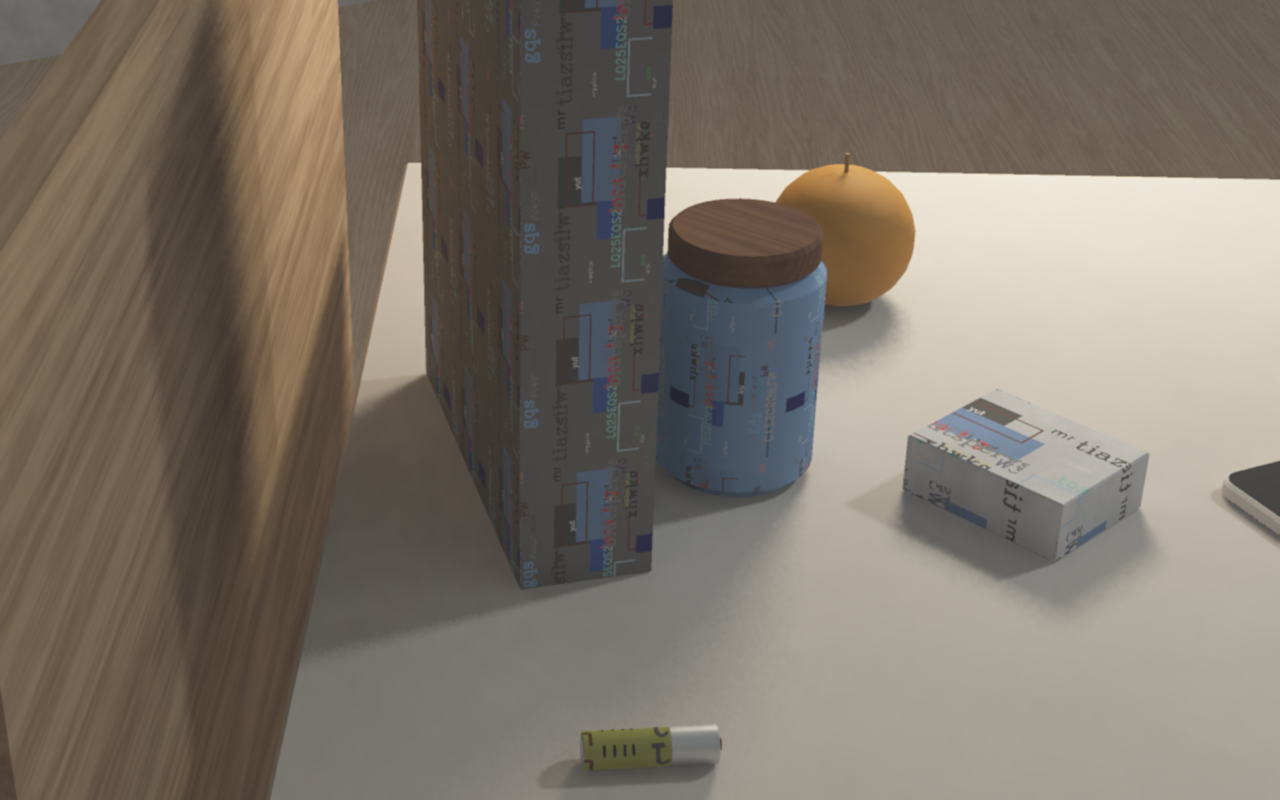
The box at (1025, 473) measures 97 mm across.
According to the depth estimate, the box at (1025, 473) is 875 mm from the camera.
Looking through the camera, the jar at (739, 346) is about 864 mm away.
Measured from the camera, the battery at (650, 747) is 728 mm away.
